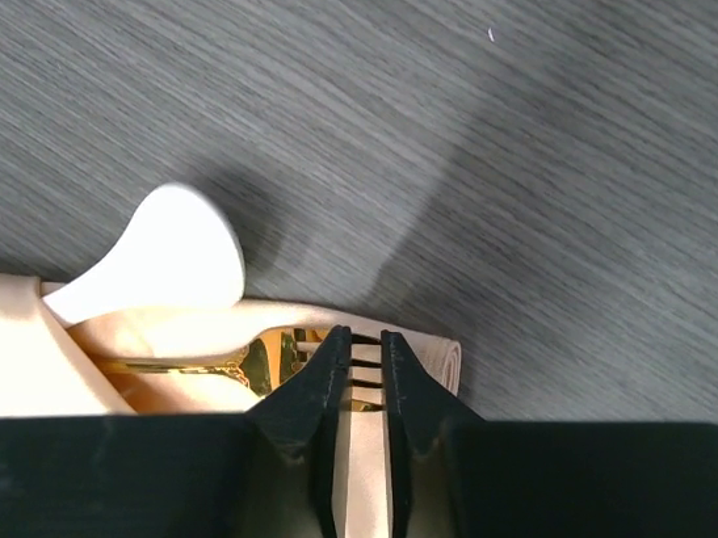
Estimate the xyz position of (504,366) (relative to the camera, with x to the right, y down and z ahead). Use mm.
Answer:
(46, 31, 159)

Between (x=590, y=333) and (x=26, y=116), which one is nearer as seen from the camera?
(x=590, y=333)

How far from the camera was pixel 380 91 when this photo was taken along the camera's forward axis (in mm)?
146

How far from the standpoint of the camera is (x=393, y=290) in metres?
0.164

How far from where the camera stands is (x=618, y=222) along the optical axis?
13.4 cm

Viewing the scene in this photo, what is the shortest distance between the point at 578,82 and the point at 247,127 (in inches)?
3.84

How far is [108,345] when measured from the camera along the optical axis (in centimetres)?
20.7

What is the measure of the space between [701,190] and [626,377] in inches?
2.21

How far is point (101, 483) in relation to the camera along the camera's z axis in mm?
32

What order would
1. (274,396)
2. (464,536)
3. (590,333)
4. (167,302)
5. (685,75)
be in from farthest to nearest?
1. (167,302)
2. (590,333)
3. (685,75)
4. (274,396)
5. (464,536)

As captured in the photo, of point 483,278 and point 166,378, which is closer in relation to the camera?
point 483,278

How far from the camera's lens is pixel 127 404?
0.201 m

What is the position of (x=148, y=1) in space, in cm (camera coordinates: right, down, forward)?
(-6.5, -8.3, 16.2)

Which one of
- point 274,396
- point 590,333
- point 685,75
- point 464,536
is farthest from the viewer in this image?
point 590,333

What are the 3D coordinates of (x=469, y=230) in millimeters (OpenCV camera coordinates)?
(32, -11, 150)

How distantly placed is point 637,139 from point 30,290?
0.711 ft

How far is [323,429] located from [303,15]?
119mm

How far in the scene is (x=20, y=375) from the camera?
0.210 meters

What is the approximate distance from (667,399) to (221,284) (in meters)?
0.143

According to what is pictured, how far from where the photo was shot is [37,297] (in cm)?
20.2

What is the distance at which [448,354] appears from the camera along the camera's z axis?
0.162m

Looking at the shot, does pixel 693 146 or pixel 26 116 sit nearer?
pixel 693 146

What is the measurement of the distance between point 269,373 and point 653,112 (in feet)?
0.461
